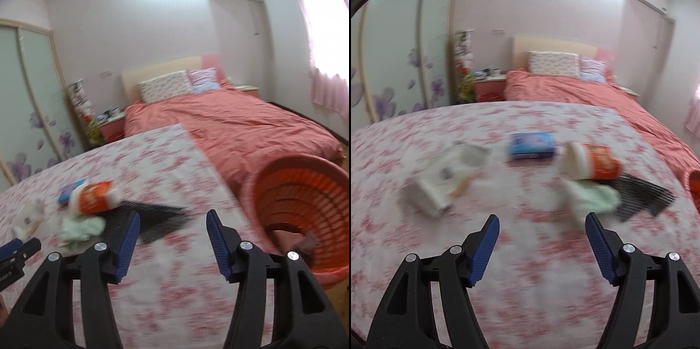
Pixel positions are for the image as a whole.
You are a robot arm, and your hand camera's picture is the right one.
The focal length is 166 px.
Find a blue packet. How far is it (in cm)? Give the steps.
Position in the image: (532, 145)
Edges: (509, 146), (556, 144)
Span in pixels = sqrt((556 - 509)**2 + (146 - 144)**2) = 47 px
True span ~ 7.4 cm
Depth = focal length * true span / span in pixels = 166 * 7.4 / 47 = 26.1 cm
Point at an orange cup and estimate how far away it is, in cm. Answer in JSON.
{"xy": [593, 164], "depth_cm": 20.7}
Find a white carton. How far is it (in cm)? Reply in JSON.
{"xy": [441, 179], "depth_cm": 18.6}
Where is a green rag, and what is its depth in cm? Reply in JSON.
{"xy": [593, 197], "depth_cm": 18.1}
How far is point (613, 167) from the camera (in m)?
0.21
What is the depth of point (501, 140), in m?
0.29
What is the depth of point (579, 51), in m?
1.82
